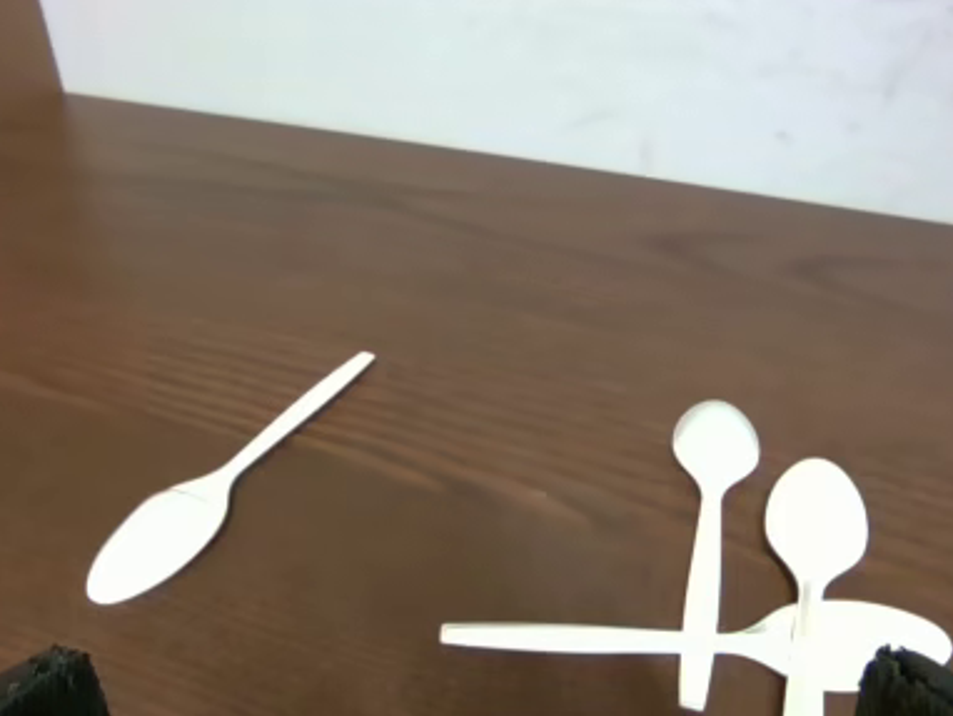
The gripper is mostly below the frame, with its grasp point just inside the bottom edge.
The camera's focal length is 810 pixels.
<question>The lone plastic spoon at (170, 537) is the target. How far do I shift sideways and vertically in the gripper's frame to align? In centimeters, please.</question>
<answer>It's 11.4 centimeters to the left and 10.6 centimeters down in the gripper's frame.</answer>
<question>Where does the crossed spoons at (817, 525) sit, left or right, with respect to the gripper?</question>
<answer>The crossed spoons at (817, 525)? right.</answer>
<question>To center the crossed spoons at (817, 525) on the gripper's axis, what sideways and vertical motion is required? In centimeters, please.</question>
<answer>To line the gripper up with the crossed spoons at (817, 525) in its own frame, it should move 13.5 centimeters to the right and 10.7 centimeters down.</answer>
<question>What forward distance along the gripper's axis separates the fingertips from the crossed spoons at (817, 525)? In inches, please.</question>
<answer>Roughly 7.6 inches.</answer>
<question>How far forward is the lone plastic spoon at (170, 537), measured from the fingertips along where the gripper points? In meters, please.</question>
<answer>0.182 meters more.</answer>
